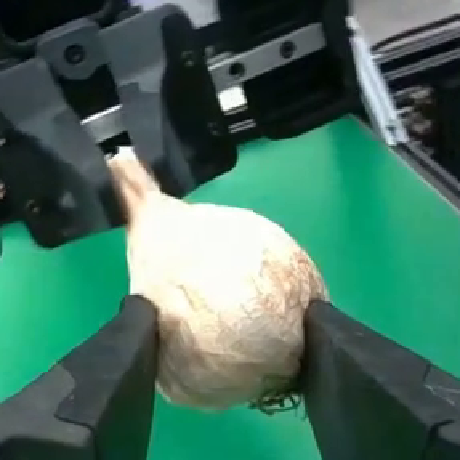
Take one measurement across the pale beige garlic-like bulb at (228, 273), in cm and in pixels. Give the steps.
Real size ≈ 4.0 cm
Edge pixels: (130, 290), (312, 260)
Apparent size = √((312 - 130)² + (290 - 260)²) = 184 px
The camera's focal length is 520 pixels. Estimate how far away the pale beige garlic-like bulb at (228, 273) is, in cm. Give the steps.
Depth = focal length · real size / apparent size = 520 · 4.0 / 184 = 11.3 cm
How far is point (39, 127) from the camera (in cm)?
14.8
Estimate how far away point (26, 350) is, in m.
0.445
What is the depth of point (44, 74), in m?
0.157
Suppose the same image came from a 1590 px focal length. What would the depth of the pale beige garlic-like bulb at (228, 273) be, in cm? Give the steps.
Depth = focal length · real size / apparent size = 1590 · 4.0 / 184 = 34.6 cm
